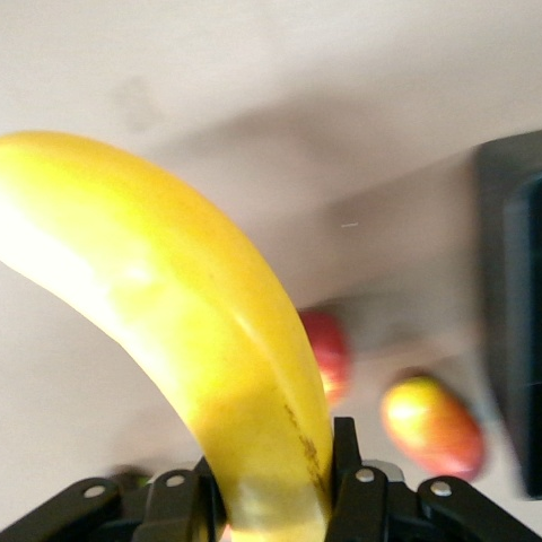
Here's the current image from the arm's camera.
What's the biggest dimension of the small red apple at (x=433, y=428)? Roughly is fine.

approx. 10 centimeters

